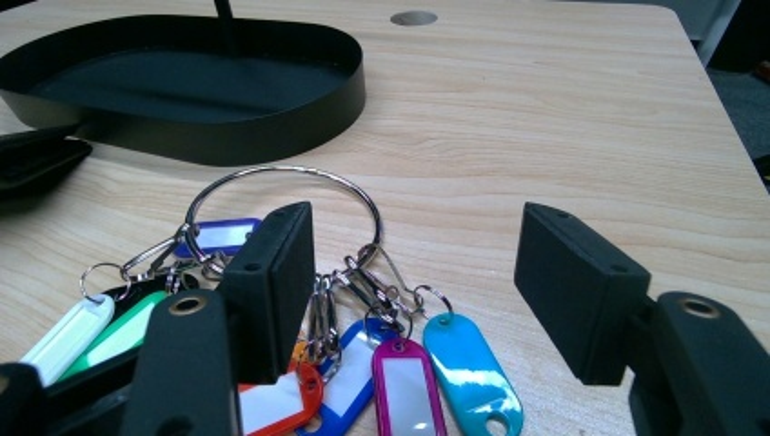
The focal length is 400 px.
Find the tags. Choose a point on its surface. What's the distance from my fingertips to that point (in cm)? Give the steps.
Where the fingertips would meet: at (415, 240), depth ≈ 11.2 cm
Tags: at (458, 362), depth ≈ 13.4 cm
Ahead = object depth − fingertip depth = 13.4 − 11.2 = 2.2 cm
Right of the fingertips ≈ 1.6 cm
Down from the fingertips ≈ 4.3 cm
Straight-line distance = √(ahead² + right² + down²) = √(2.2² + 1.6² + 4.3²) = 5.1 cm
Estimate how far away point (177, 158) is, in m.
0.243
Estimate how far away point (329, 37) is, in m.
0.312
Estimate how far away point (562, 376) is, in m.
0.136
